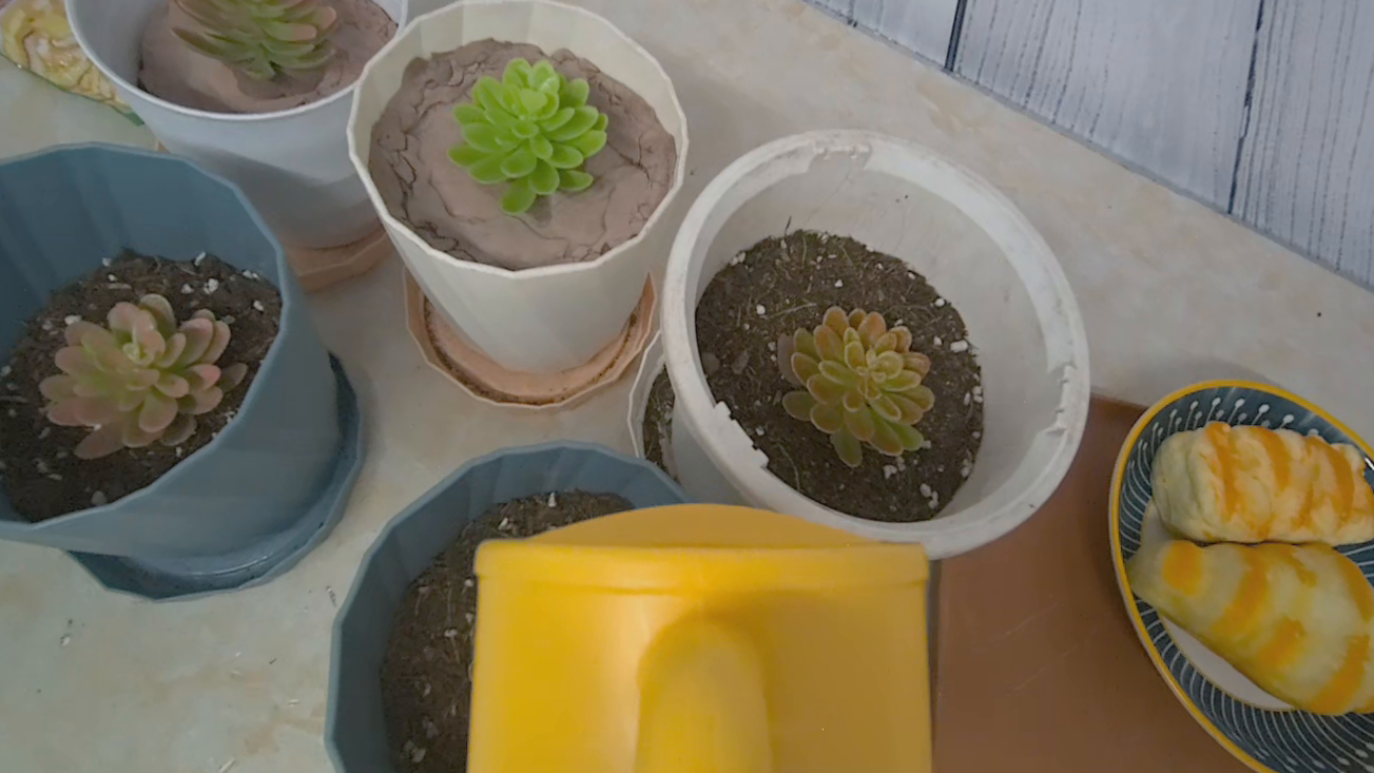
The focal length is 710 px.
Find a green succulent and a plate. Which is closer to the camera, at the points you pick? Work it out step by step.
Green succulent: pixel (531, 130), depth ≈ 28.6 cm
Plate: pixel (1361, 758), depth ≈ 35.6 cm
Comparison: 28.6 < 35.6
Closer: green succulent
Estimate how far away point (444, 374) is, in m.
0.36
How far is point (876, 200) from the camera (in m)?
0.31
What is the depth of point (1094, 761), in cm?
35.8
